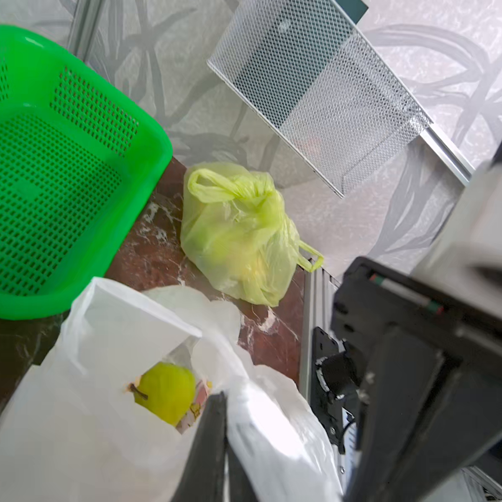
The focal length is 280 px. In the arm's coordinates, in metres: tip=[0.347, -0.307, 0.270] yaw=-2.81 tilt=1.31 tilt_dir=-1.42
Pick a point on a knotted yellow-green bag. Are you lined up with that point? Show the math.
Knotted yellow-green bag: pixel (236, 234)
Going straight down, the gripper lands at: (59, 493)
Error right in the image ~ 0.130 m
Error up in the image ~ 0.307 m
Image right, in the arm's axes = (cos(yaw), sin(yaw)) = (cos(-2.81), sin(-2.81)) = (-0.946, -0.326)
Image up, in the arm's axes = (-sin(yaw), cos(yaw)) = (0.326, -0.946)
Move = error right * image right + error up * image up = 0.130 * (-0.946, -0.326) + 0.307 * (0.326, -0.946) = (-0.023, -0.333) m
New position = tip + move = (0.347, -0.307) + (-0.023, -0.333) = (0.324, -0.640) m
Length of the move = sqrt((-0.023)**2 + (-0.333)**2) = 0.334 m
Lined up (within 0.02 m)? 0.334 >= 0.02, so no
